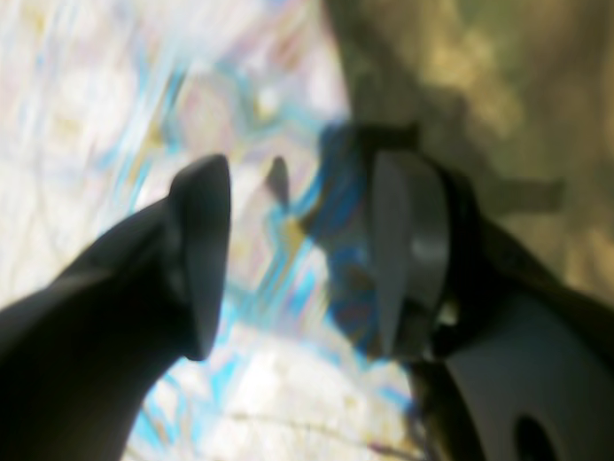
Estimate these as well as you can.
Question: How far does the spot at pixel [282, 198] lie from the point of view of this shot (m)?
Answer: 0.197 meters

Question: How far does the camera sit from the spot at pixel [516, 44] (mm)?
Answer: 162 millimeters

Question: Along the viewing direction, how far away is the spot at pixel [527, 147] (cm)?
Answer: 17.1 centimeters

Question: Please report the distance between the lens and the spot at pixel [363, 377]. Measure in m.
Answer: 0.209 meters

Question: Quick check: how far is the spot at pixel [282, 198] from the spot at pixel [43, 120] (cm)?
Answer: 11.0 centimeters

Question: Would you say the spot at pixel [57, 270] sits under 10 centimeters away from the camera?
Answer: nope

